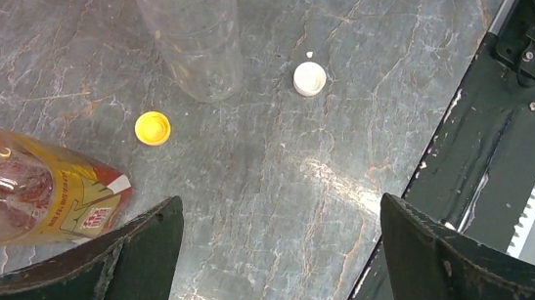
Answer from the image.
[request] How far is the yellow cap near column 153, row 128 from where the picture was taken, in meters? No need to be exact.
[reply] It's 0.35 meters away.
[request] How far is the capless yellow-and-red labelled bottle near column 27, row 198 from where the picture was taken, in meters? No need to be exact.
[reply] It's 0.20 meters away.
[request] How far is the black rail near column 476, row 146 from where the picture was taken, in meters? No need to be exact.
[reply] It's 0.39 meters away.
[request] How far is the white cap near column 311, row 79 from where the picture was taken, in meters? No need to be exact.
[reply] It's 0.37 meters away.
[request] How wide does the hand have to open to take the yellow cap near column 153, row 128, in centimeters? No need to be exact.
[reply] About 3 centimeters, judging by the image.
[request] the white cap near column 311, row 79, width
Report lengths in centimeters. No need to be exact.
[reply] Probably around 3 centimeters.
